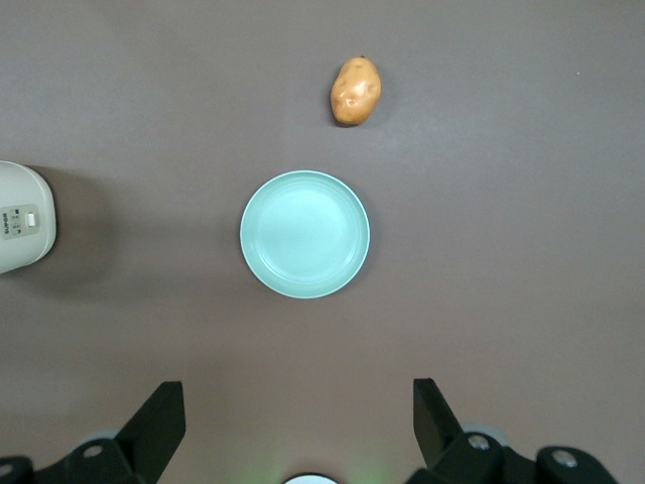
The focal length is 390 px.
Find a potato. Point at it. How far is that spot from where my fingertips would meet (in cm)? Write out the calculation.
Where the fingertips would meet: at (302, 376), depth ≈ 15.5 cm
Potato: at (357, 85), depth ≈ 52.9 cm
Ahead = object depth - fingertip depth = 52.9 - 15.5 = 37.4 cm
Right of the fingertips ≈ 5.1 cm
Down from the fingertips ≈ -26.9 cm
Total distance = sqrt(ahead^2 + right^2 + down^2) = sqrt(37.4^2 + 5.1^2 + (-26.9)^2) = 46.4 cm
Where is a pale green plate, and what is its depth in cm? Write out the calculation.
Pixel: (305, 226)
Edges: (259, 188), (350, 279)
Size in the image = sqrt((350 - 259)^2 + (279 - 188)^2) = 129 px
True size ≈ 19.6 cm
Depth = focal length * true size / size in the image = 390 * 19.6 / 129 = 59.3 cm
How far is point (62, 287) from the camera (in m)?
0.633
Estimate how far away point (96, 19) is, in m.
0.562
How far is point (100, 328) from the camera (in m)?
0.646
